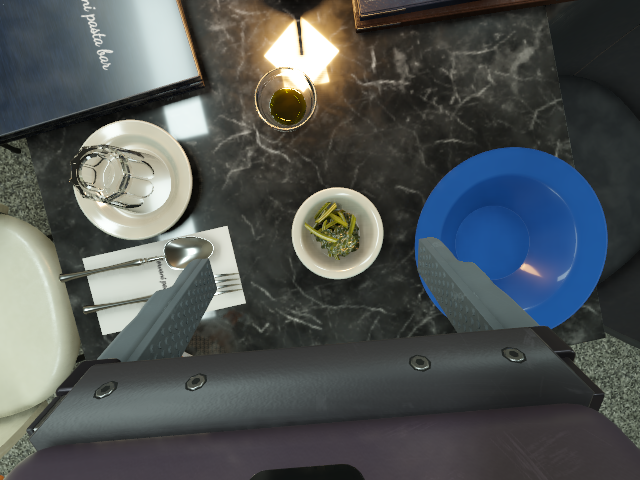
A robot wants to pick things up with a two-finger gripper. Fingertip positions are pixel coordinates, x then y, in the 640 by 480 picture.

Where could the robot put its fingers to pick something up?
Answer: [[255, 118], [321, 100]]

